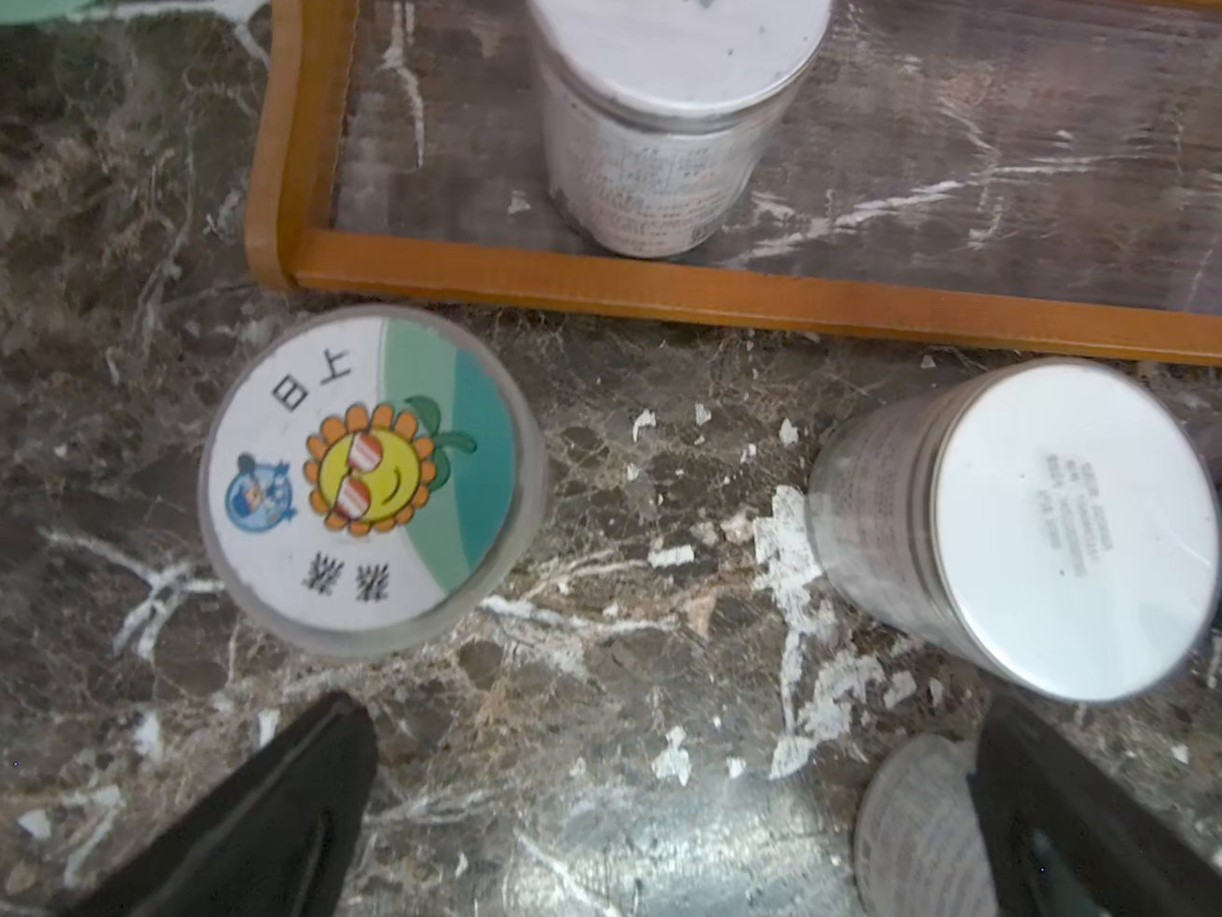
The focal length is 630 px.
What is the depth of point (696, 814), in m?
0.236
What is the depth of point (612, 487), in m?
0.251
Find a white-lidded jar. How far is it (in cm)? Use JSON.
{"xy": [679, 8], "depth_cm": 15.9}
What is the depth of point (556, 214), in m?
0.260
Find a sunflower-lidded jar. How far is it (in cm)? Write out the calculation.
Location: (373, 458)
Edge pixels: (261, 355), (473, 605)
Size in the image = √((473 - 261)² + (605 - 355)²) = 328 px
Physical size ≈ 8.2 cm
Depth = focal length · physical size / size in the image = 630 · 8.2 / 328 = 15.8 cm
